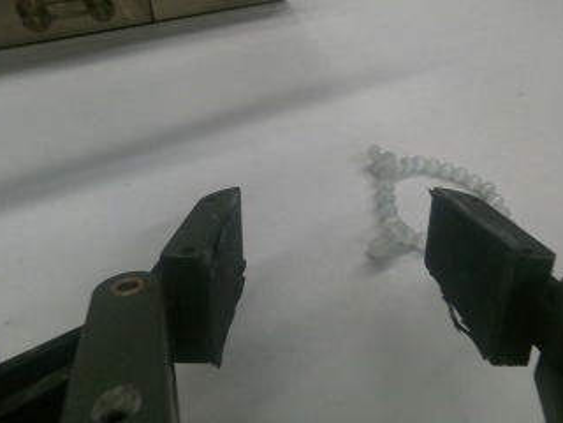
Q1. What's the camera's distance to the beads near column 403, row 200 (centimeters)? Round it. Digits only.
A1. 14

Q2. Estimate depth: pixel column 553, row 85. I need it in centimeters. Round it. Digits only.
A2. 20

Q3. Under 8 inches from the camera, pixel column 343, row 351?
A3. Yes

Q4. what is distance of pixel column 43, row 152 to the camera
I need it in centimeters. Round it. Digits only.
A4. 14

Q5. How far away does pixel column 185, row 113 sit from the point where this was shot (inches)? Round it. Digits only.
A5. 6

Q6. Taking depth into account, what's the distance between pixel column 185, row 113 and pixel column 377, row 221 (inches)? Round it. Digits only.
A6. 3

